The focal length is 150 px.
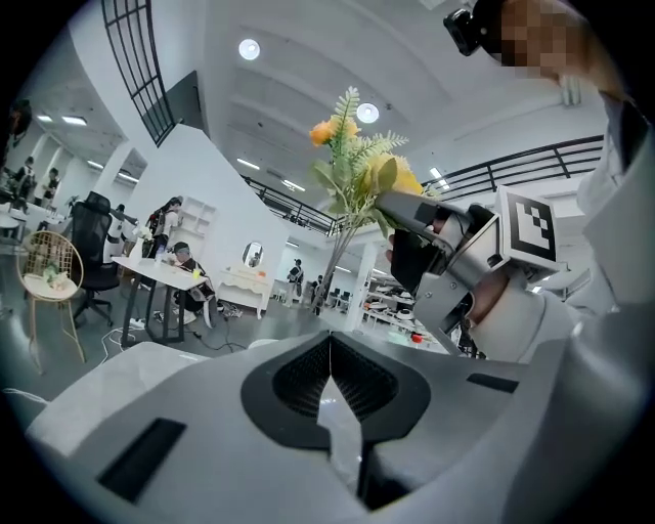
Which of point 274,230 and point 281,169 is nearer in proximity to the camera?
point 274,230

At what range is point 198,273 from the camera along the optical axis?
4.029 feet

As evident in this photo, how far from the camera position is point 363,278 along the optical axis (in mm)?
3533

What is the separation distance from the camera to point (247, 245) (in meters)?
3.122

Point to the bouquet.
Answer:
[358,169]

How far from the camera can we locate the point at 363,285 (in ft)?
11.388

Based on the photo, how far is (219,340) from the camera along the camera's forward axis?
62.61 inches

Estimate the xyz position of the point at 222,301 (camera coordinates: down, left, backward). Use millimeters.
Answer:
(924, 2213, -2776)

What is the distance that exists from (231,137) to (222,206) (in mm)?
5193

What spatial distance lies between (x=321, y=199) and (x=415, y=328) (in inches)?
307.26

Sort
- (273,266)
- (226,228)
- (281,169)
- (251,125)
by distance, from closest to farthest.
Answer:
1. (226,228)
2. (273,266)
3. (251,125)
4. (281,169)

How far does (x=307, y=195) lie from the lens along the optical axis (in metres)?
8.325

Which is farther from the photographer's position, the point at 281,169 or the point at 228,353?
the point at 281,169

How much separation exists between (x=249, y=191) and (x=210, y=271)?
76.38 inches

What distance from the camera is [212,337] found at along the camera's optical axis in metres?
1.573

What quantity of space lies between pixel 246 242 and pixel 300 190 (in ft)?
19.397

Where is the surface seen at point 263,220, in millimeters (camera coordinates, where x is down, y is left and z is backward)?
(-837, 1502, -3331)

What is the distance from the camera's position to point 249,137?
514.9 cm
